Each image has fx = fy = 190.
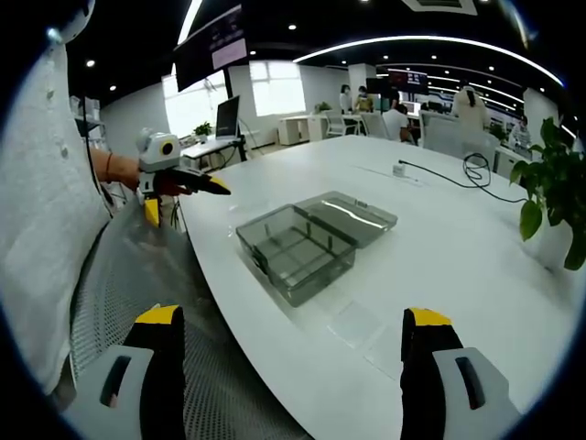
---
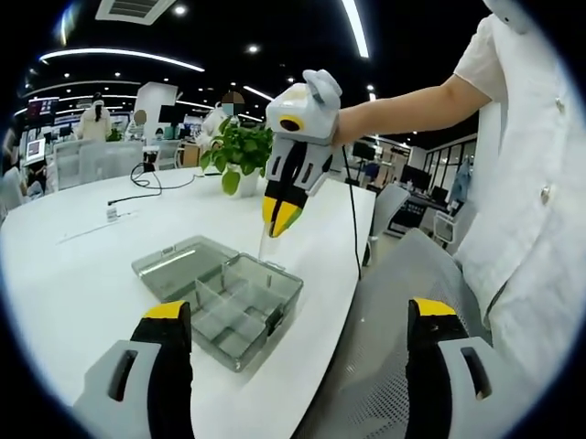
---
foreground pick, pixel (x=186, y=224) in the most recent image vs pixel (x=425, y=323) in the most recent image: pixel (x=425, y=323) in the most recent image
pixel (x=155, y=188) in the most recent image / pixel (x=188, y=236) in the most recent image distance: 45.8cm
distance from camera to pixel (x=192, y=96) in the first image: 356.7cm
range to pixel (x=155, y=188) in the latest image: 65.2cm
